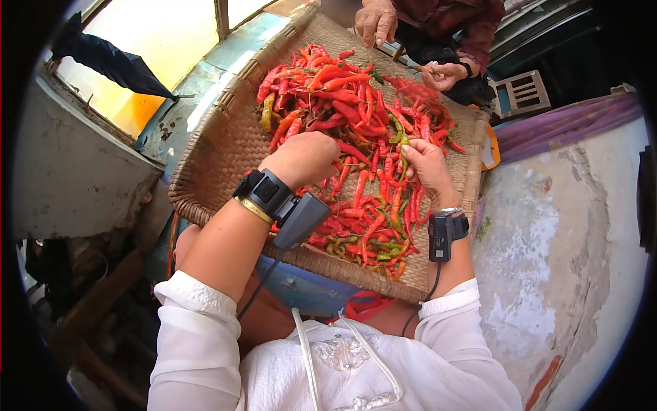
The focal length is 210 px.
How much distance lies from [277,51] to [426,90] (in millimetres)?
398

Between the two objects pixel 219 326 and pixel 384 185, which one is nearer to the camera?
pixel 219 326

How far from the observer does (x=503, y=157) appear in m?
0.687

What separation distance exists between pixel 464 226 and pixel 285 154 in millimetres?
277

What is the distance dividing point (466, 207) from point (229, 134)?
20.62 inches

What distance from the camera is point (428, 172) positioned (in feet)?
0.986

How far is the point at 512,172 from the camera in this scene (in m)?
0.664

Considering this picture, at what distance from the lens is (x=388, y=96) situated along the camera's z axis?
492mm

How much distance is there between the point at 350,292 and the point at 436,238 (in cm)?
56.3

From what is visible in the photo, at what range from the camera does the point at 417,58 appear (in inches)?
24.00

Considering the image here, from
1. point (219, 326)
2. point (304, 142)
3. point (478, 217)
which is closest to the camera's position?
point (219, 326)

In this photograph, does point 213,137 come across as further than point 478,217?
No

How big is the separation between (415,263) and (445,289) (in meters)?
0.165

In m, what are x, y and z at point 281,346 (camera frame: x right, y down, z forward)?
(-0.071, 0.199, 0.230)

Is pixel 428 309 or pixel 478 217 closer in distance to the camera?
pixel 428 309

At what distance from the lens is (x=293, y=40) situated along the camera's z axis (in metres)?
0.378

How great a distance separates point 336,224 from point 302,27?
0.476 metres

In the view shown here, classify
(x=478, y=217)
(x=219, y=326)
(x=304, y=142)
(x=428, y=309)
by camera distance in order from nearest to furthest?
(x=219, y=326), (x=304, y=142), (x=428, y=309), (x=478, y=217)

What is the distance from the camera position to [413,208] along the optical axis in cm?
47.3

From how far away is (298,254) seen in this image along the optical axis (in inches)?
11.17

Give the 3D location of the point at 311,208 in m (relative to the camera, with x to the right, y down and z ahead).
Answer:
(-0.023, 0.009, 0.218)

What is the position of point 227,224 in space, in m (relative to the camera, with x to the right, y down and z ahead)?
(-0.108, 0.025, 0.196)

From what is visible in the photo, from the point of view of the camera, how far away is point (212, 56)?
652 millimetres
